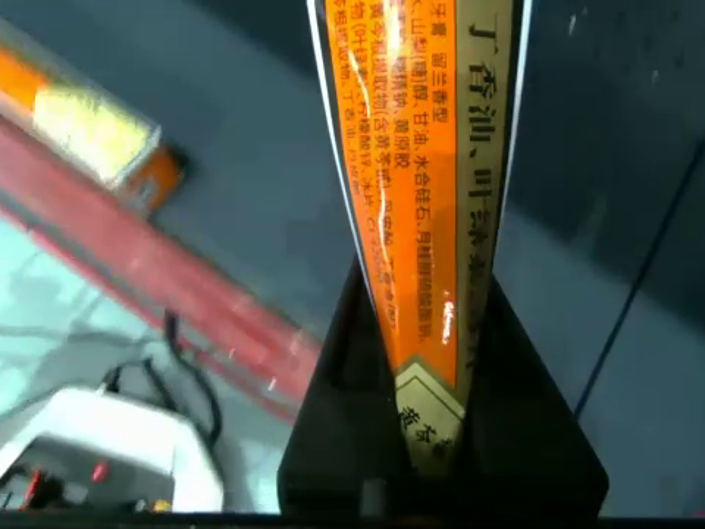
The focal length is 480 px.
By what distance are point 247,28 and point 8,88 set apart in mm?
156

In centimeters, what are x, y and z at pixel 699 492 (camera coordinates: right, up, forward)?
(20.1, -13.2, 27.1)

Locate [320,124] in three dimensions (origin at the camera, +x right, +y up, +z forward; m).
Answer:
(-0.022, 0.094, 0.326)

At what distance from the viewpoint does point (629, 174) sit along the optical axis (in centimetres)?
34.2

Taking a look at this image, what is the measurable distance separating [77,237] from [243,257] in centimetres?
10.9

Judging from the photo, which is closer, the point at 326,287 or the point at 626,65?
the point at 326,287

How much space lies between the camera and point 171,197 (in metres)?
0.30

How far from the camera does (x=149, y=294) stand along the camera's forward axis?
30.3 centimetres

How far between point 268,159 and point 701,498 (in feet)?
1.08

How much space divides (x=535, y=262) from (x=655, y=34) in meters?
0.20

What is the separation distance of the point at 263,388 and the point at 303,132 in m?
0.17

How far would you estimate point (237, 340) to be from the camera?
0.30 meters

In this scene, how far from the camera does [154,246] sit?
0.966ft

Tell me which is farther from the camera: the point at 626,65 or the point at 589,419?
the point at 626,65

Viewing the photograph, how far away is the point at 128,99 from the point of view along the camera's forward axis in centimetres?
31.9

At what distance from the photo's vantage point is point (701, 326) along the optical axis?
30.8 cm

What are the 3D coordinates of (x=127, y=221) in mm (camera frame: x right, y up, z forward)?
(-136, 26, 297)

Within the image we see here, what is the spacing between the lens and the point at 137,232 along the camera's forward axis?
0.974ft

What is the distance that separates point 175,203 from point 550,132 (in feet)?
0.86

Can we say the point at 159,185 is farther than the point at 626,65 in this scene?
No

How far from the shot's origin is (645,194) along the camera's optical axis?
0.34m
